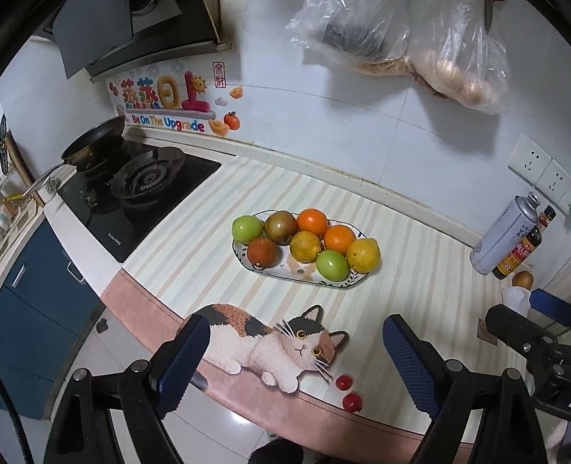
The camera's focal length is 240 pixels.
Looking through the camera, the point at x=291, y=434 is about 266 mm away.
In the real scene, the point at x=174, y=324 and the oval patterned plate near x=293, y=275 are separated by 246 mm, point to point.
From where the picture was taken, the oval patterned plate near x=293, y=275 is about 436 mm away.
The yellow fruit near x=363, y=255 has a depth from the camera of 393 mm.
